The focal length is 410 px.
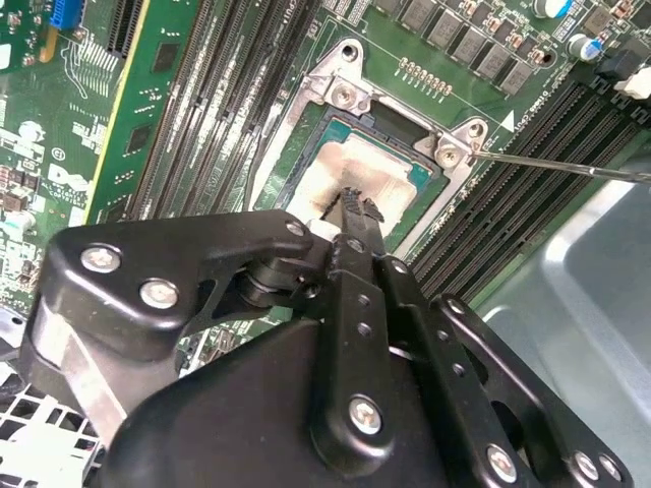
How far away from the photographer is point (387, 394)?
0.068 metres

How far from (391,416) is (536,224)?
14.2 cm

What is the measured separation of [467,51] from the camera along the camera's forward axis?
0.134 meters

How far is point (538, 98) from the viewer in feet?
0.481

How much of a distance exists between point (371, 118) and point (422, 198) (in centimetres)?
4.2

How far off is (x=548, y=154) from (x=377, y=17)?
85 mm

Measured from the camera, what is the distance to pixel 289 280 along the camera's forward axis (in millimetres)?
109

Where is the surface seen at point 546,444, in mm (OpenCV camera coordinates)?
(48, 44, 86)

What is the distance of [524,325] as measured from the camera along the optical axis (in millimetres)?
177

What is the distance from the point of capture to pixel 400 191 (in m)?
0.159

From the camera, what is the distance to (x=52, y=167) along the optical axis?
162 millimetres

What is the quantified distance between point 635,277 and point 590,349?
3.1cm

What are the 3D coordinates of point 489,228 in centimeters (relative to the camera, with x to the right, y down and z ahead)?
(7.3, -0.6, 17.6)

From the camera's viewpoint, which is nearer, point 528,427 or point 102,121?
point 528,427

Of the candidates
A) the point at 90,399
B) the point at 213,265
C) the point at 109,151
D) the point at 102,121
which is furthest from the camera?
the point at 102,121

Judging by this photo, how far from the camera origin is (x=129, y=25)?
0.125 m

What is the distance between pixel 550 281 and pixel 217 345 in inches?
6.57

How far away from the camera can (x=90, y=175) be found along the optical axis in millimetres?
164

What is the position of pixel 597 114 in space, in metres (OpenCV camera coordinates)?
(0.101, -0.047, 0.148)

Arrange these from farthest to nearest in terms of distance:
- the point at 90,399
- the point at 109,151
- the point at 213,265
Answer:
the point at 109,151 → the point at 213,265 → the point at 90,399

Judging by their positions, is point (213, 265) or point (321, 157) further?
point (321, 157)

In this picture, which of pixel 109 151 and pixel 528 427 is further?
pixel 109 151
